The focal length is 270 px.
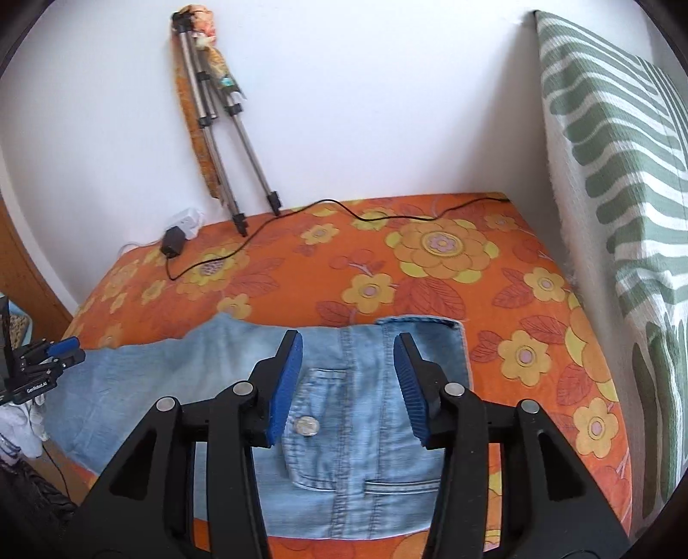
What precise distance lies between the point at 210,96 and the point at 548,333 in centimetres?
65.4

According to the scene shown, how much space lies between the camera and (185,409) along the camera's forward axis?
0.066m

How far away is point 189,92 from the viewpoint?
0.371 m

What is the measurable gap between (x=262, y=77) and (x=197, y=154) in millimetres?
216

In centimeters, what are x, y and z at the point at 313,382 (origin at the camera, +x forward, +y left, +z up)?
(22.2, 2.9, -9.8)

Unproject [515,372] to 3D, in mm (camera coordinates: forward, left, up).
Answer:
(218, -175, -102)

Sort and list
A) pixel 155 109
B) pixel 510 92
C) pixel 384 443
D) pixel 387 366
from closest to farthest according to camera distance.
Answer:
1. pixel 384 443
2. pixel 387 366
3. pixel 510 92
4. pixel 155 109

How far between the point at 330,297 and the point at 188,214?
16.92 inches

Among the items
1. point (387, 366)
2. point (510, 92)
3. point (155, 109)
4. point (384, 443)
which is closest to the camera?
point (384, 443)

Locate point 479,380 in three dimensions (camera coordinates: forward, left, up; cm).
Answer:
(22.4, -13.2, -10.6)

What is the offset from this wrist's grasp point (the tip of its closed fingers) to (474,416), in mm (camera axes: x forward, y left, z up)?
(-69, -35, -4)

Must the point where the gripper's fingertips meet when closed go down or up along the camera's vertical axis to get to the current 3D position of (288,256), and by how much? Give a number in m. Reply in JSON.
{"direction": "up", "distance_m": 0.064}

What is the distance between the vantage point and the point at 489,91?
1.153 feet

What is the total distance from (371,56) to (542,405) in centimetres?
55.1

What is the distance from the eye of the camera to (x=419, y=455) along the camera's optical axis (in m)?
0.165

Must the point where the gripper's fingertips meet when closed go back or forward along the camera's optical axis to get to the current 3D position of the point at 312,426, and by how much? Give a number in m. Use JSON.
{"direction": "forward", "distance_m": 0.063}

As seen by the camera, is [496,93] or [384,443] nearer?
[384,443]

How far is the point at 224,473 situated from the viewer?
43mm

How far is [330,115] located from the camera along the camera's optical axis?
1.404 ft

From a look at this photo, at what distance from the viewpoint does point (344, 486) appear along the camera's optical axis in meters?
0.156

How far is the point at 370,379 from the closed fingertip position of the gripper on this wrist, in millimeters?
103

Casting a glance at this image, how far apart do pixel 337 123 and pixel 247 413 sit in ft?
1.617

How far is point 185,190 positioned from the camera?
21.93 inches

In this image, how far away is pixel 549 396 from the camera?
0.610ft

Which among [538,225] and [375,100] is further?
[538,225]

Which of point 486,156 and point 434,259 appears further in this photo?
point 486,156

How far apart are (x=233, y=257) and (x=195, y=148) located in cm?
26.0
